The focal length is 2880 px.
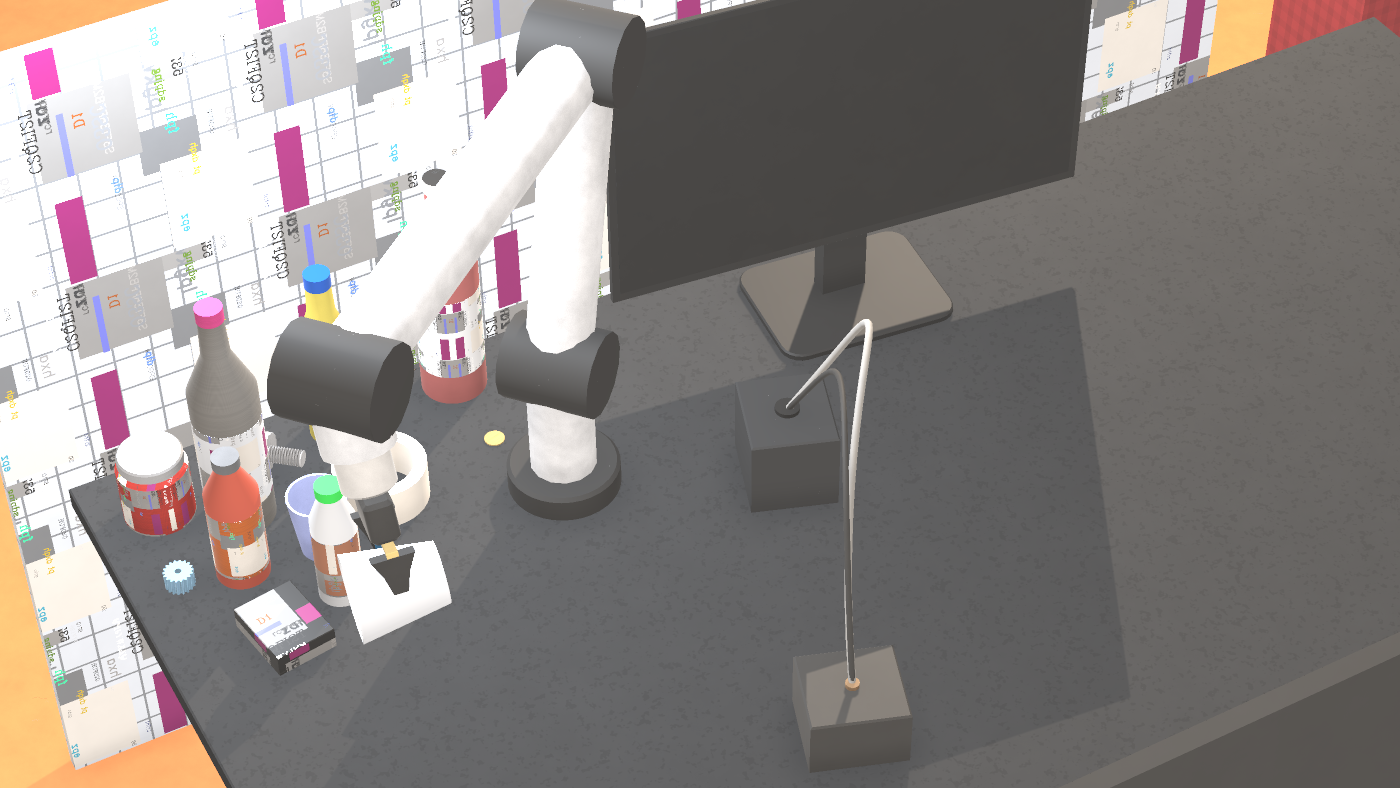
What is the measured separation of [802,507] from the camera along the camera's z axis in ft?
10.395

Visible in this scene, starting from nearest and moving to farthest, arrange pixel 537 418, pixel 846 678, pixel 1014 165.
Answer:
pixel 846 678
pixel 537 418
pixel 1014 165

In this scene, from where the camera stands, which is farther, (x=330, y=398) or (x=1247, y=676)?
(x=1247, y=676)

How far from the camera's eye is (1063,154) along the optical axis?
134.03 inches

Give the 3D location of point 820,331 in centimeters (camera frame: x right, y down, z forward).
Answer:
(14.1, -7.3, 336.5)

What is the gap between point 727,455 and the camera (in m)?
3.229

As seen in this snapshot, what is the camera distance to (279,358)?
2630mm

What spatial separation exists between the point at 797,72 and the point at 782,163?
123 mm

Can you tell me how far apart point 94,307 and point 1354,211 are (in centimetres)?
154.3

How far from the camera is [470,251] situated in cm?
274.4

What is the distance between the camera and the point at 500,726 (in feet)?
9.654

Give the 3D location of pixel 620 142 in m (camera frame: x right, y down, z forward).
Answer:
(-0.086, -0.273, 3.125)

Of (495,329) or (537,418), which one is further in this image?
(495,329)

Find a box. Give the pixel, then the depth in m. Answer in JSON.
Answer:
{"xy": [285, 627], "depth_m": 3.008}

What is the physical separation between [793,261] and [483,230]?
0.771 meters

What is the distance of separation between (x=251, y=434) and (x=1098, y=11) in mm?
1556

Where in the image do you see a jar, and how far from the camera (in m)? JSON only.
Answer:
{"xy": [154, 483], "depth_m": 3.087}

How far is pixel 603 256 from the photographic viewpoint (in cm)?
387.0

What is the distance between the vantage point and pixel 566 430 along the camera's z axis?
3.096 m
